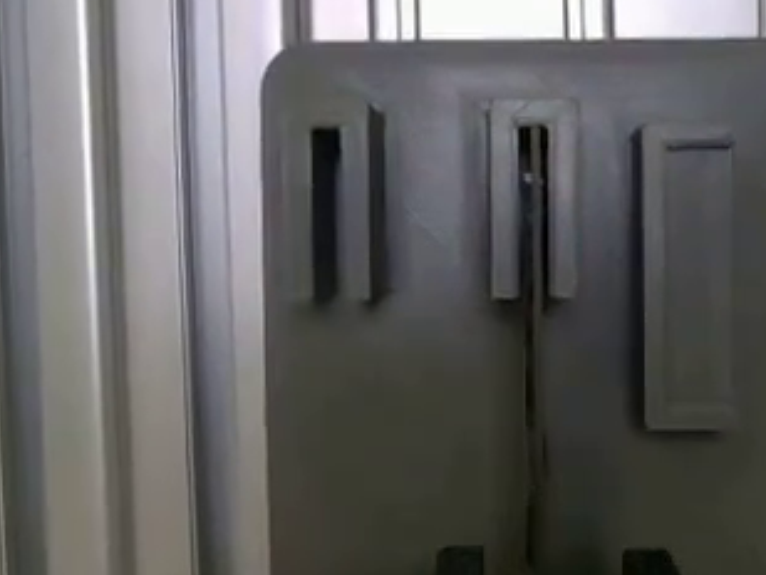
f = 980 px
Quick one: depth of the grey holder block at <685, 157>?
Approx. 18.5 cm.
Next: overall length of the grey holder block at <685, 157>.
Approx. 5.8 cm.
For a two-finger grasp, how wide is the grey holder block at <685, 157>?
Approx. 1.7 cm.
